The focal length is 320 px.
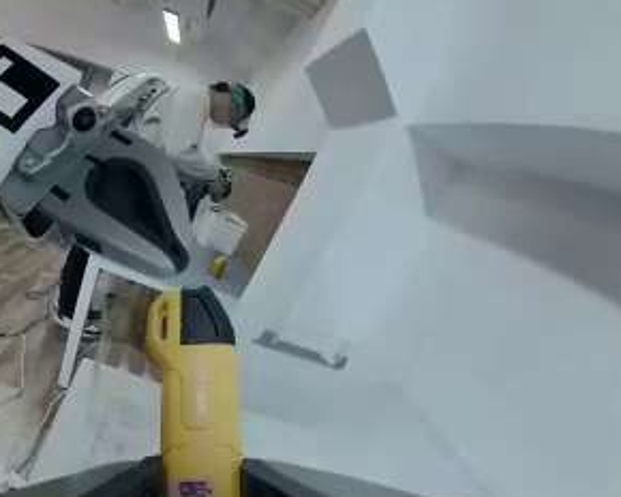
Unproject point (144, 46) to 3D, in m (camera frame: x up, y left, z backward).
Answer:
(3.353, 2.346, -4.445)

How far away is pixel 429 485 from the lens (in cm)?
47.9

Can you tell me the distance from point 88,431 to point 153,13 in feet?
19.733

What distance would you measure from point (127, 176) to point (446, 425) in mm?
611

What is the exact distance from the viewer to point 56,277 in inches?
71.92

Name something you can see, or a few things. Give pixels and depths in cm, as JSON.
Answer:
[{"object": "knife", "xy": [200, 438], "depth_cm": 8.8}]

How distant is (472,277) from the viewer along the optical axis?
649 millimetres

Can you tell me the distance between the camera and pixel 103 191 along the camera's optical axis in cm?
20.2

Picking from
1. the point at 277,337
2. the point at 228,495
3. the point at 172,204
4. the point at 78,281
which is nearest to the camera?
the point at 228,495

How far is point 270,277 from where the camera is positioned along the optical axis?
0.978 m

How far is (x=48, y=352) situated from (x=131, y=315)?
775 millimetres

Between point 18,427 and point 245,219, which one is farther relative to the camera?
point 245,219

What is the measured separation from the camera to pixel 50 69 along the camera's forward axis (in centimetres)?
15.3

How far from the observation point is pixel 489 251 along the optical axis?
639 millimetres

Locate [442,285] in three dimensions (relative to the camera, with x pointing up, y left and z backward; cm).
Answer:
(-7.1, -27.7, -70.0)

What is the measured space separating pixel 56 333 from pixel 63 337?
4.7cm

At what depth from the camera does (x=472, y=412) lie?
0.510 m

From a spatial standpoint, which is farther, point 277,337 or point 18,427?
point 18,427
